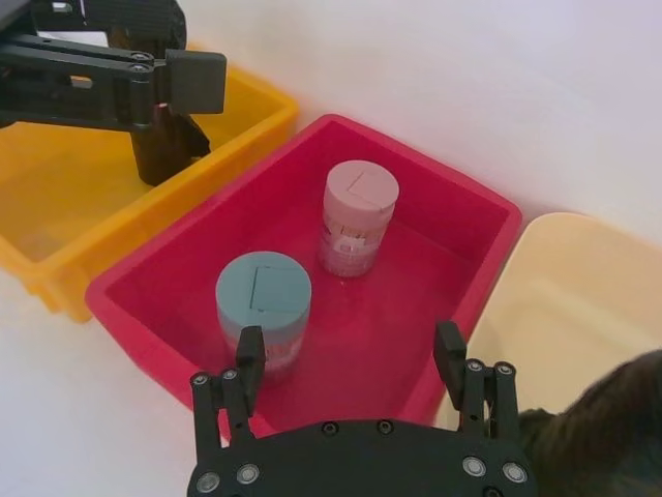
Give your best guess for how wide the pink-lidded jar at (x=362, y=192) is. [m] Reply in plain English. The true width of the pink-lidded jar at (x=362, y=192) is 0.044 m.
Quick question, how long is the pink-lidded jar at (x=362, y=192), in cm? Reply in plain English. The maximum extent of the pink-lidded jar at (x=362, y=192) is roughly 8.9 cm.
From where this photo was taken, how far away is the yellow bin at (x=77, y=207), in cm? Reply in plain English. Relative to the camera, the yellow bin at (x=77, y=207) sits at a depth of 33.2 cm.
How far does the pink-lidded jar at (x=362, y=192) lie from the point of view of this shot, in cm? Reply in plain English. Looking through the camera, the pink-lidded jar at (x=362, y=192) is about 27.2 cm away.
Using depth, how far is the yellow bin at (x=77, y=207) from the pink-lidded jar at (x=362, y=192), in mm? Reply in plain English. The actual distance between the yellow bin at (x=77, y=207) and the pink-lidded jar at (x=362, y=192) is close to 238 mm.
